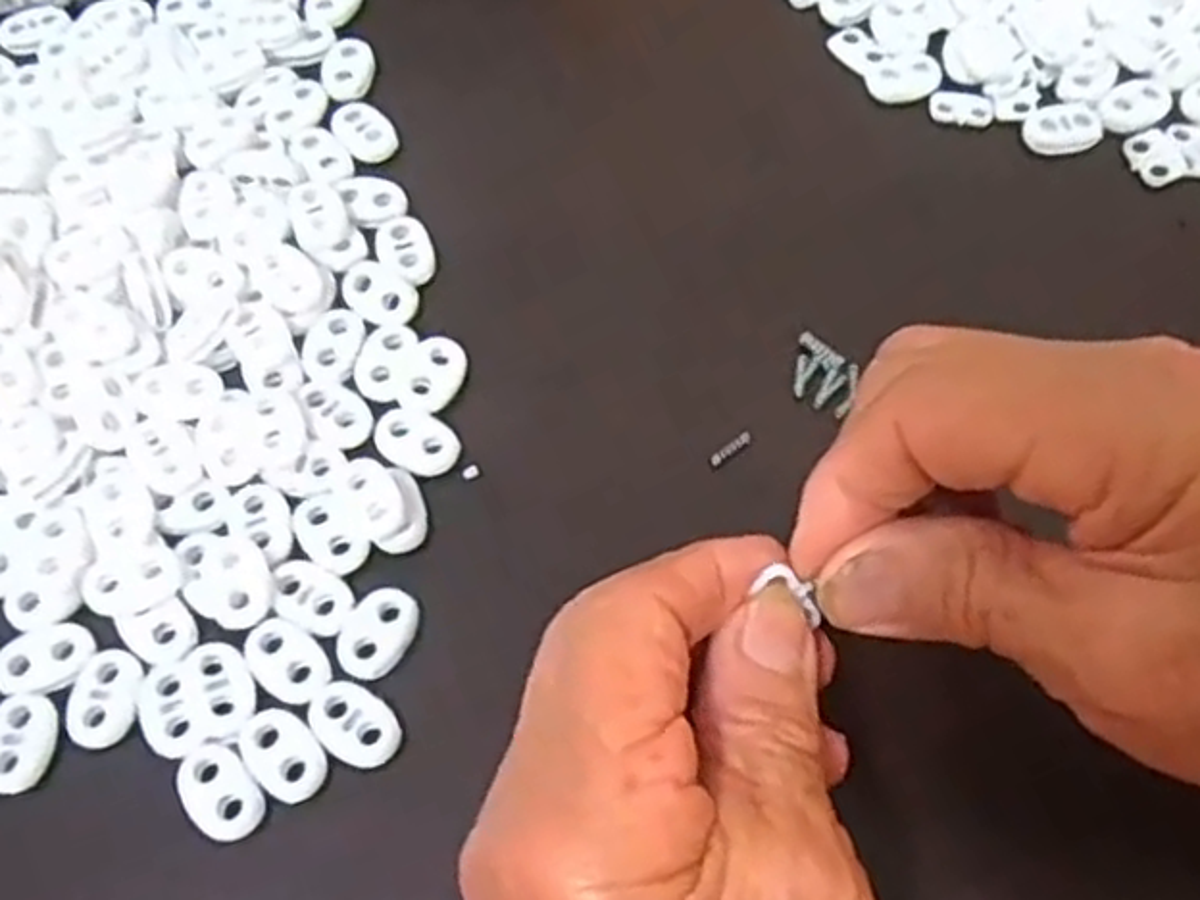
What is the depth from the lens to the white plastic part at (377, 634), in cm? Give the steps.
Edge pixels: (405, 592), (348, 675)
Real size across the view: about 2.4 cm
Apparent size = sqrt((405 - 348)^2 + (675 - 592)^2) = 101 px
Focal length: about 1180 px
Distance from the camera = focal length * real size / apparent size = 1180 * 2.4 / 101 = 28.0 cm
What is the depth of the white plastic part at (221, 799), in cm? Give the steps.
Edge pixels: (190, 751), (247, 836)
Real size across the view: about 2.2 cm
Apparent size = sqrt((247 - 190)^2 + (836 - 751)^2) = 102 px
Distance from the camera = focal length * real size / apparent size = 1180 * 2.2 / 102 = 25.5 cm
